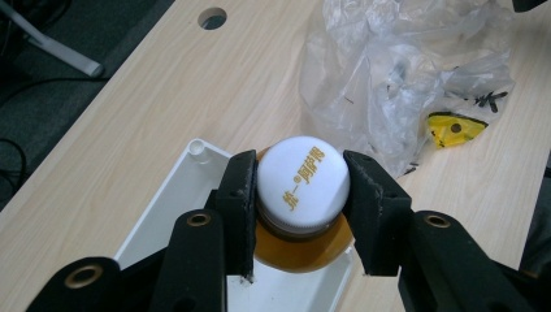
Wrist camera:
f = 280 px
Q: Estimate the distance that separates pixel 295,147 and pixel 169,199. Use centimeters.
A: approx. 24.9 centimeters
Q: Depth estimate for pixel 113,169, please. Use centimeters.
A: approx. 39.3 centimeters
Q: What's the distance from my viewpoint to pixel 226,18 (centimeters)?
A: approx. 46.6 centimeters
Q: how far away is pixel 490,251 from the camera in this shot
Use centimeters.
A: approx. 31.6 centimeters
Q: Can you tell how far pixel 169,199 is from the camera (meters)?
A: approx. 0.306 meters
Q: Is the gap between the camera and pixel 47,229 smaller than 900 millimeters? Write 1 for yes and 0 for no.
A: 1
